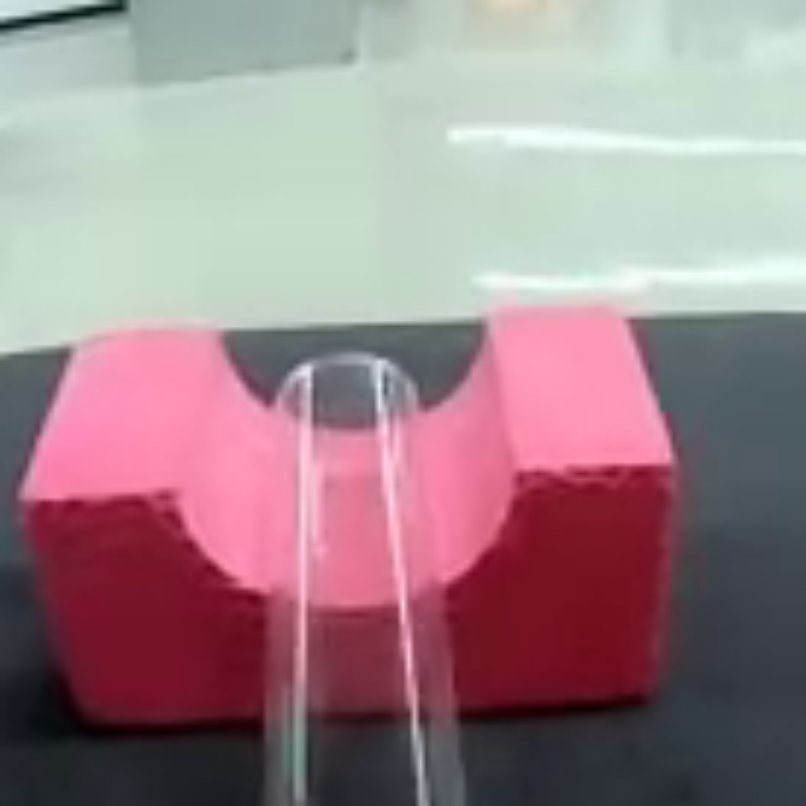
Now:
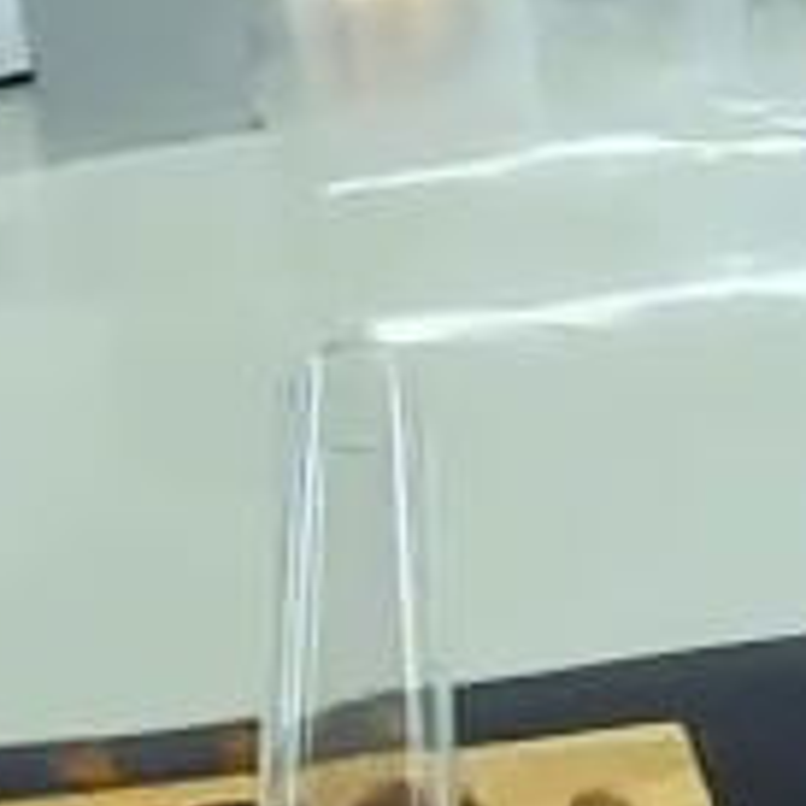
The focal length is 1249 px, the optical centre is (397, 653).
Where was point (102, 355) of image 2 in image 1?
[151, 269]
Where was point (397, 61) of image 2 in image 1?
[524, 20]
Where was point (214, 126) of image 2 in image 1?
[310, 62]
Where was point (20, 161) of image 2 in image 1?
[113, 84]
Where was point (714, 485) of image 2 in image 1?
hidden
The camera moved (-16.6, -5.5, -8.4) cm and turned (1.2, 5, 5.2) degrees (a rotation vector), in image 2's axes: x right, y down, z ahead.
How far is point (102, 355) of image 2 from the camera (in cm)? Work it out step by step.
Match in image 1: (151, 269)
Lens distortion: too large to triangulate
Depth ≈ 237.9 cm
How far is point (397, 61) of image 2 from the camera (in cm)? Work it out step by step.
Match in image 1: (524, 20)
Lens distortion: too large to triangulate
Depth ≈ 397.6 cm
